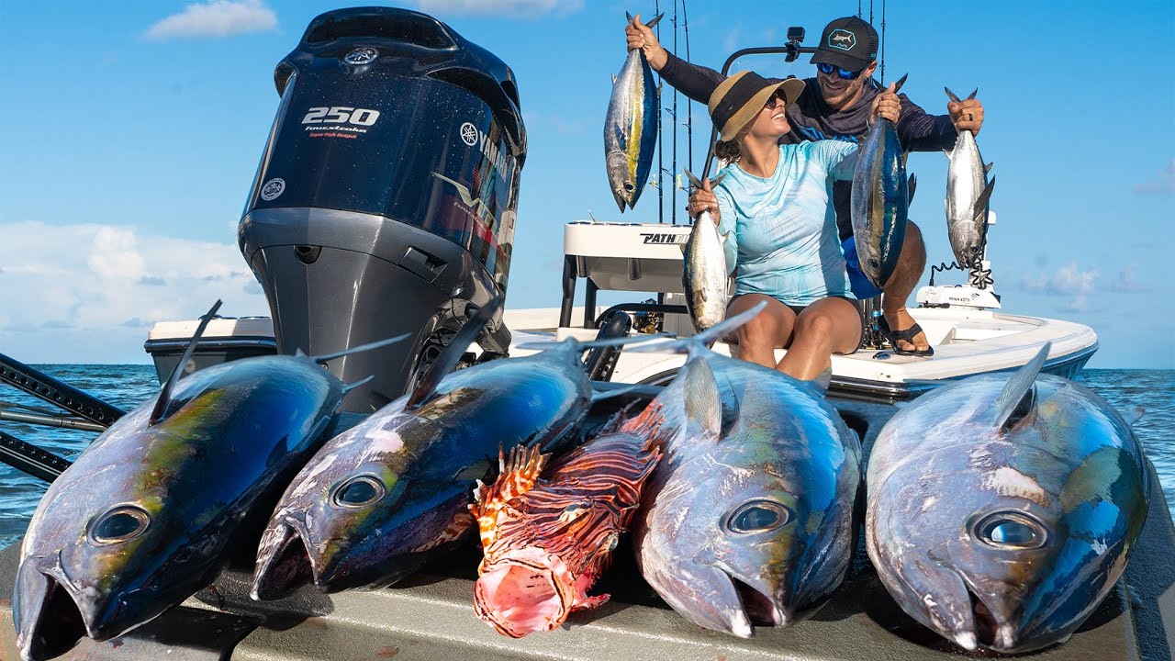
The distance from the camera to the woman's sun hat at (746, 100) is 3.57 metres.
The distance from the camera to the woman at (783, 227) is 3.60 metres.
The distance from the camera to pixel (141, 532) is 1.96 metres.
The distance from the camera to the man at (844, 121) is 4.11 metres.
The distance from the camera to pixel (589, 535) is 1.94 metres.
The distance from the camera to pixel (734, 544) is 1.86 metres.
